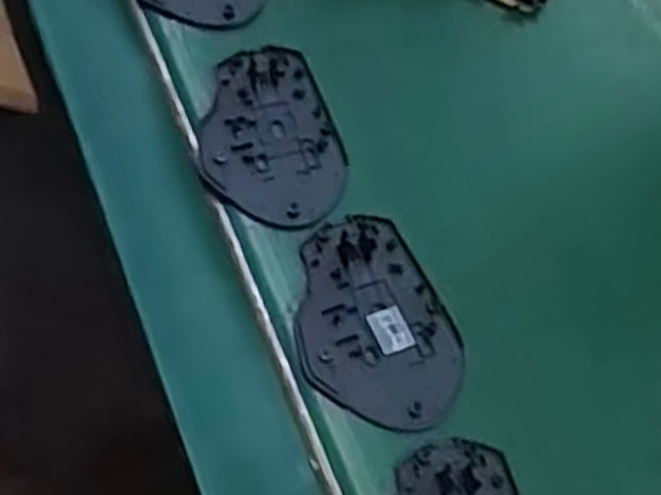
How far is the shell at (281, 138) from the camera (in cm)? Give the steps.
Edges: (274, 46), (275, 229)
Real size ≈ 9.6 cm
Size in the image = √((275 − 274)² + (229 − 46)²) = 183 px
Focal length ≈ 920 px
Distance = focal length × real size ÷ size in the image = 920 × 9.6 ÷ 183 = 48.3 cm
